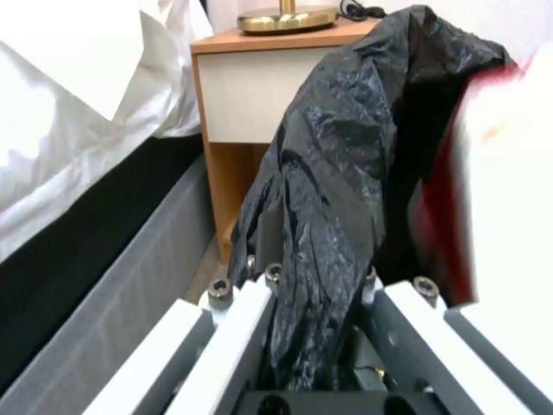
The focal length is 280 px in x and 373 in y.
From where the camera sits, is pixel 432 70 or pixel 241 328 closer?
pixel 241 328

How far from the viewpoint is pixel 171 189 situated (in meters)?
0.70

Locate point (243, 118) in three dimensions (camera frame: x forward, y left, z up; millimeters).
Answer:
(610, 69, 142)

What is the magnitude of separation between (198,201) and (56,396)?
44.3 cm

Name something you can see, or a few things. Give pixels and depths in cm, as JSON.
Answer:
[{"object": "bag", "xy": [328, 190], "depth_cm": 10.2}, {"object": "nightstand", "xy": [253, 92], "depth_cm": 57.9}]

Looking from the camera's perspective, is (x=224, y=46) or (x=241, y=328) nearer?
(x=241, y=328)

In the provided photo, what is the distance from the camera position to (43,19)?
0.955 ft

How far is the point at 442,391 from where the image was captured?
6.4 centimetres

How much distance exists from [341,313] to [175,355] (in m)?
0.05

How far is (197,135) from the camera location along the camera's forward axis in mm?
813

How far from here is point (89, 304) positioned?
0.46 m

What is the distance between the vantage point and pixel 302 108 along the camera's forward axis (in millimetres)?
120

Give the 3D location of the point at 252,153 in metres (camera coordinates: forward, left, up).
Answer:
(0.960, 0.079, 0.134)

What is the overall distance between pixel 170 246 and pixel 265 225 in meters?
0.57

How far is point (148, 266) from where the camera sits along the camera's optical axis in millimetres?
562

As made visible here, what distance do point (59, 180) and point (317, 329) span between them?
40.3 centimetres

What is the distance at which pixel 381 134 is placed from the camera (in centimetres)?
11.1

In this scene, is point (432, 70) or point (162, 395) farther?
point (432, 70)
